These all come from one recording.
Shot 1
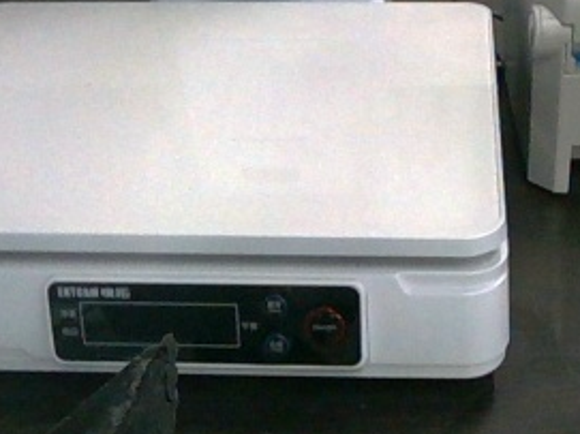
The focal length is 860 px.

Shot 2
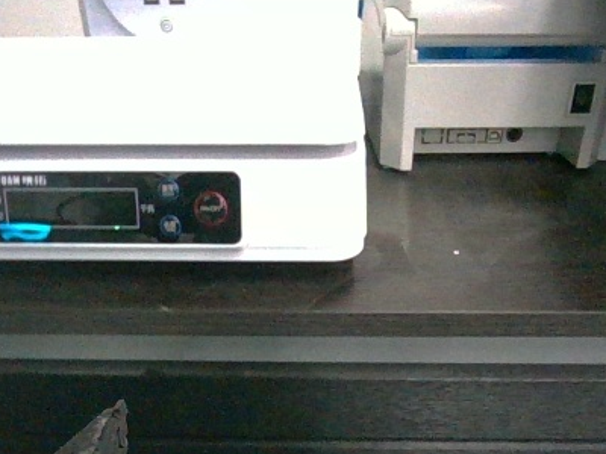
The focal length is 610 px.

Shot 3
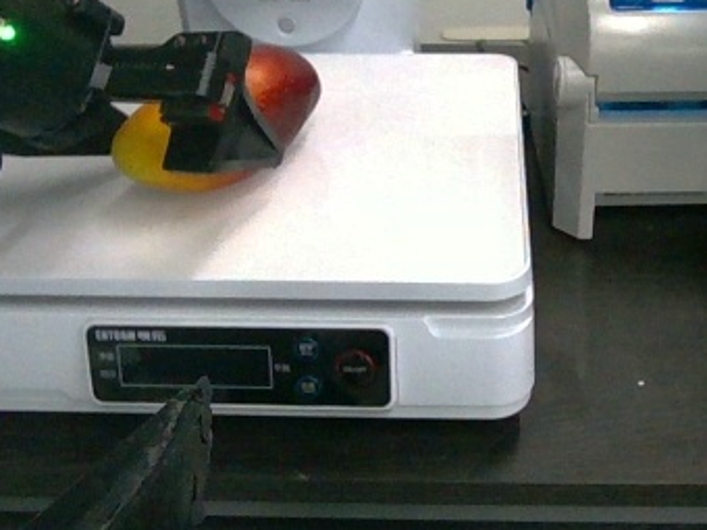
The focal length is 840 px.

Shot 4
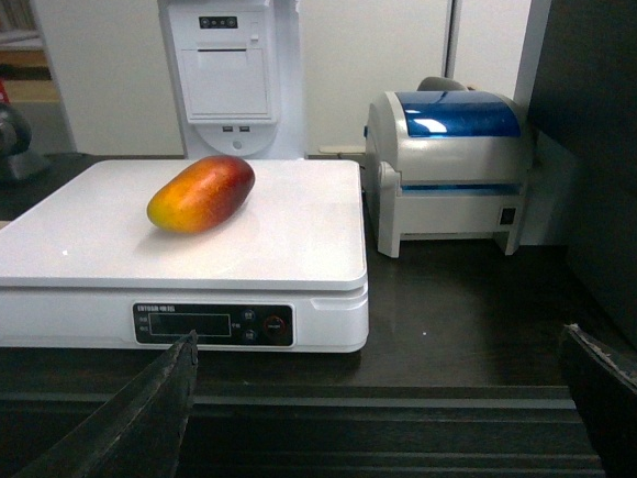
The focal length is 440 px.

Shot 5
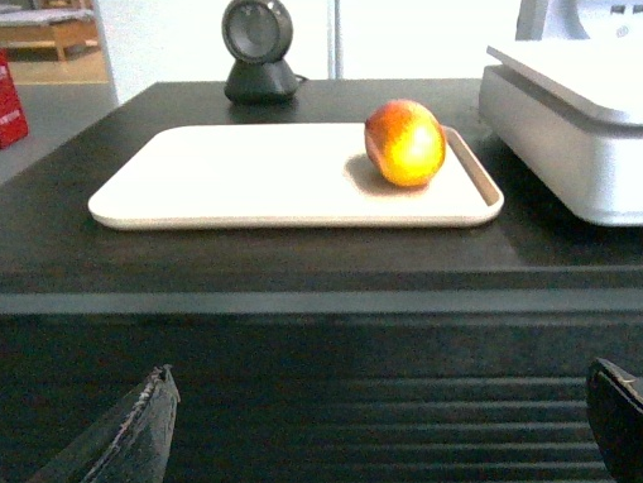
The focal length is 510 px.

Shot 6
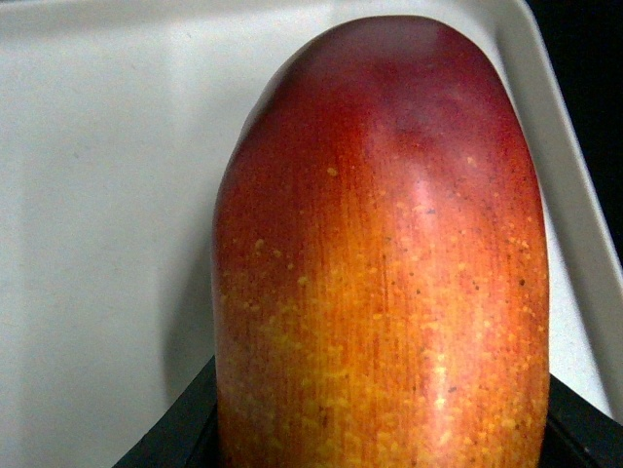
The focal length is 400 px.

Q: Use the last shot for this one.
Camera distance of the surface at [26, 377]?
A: ~11.3 cm
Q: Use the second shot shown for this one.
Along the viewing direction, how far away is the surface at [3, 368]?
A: ~32.5 cm
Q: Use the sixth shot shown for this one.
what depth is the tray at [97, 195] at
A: ~12.6 cm
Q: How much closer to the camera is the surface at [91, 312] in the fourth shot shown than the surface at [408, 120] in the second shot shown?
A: 9.9 cm
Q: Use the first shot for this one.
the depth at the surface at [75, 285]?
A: ~38.1 cm
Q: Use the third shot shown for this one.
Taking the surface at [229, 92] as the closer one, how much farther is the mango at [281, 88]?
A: ~7.2 cm
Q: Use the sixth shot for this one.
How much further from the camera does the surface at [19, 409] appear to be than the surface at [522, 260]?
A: ~5.1 cm
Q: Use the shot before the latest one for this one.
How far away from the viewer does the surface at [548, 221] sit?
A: ~35.8 cm
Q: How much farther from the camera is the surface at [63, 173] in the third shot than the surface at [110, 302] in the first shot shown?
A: 8.0 cm
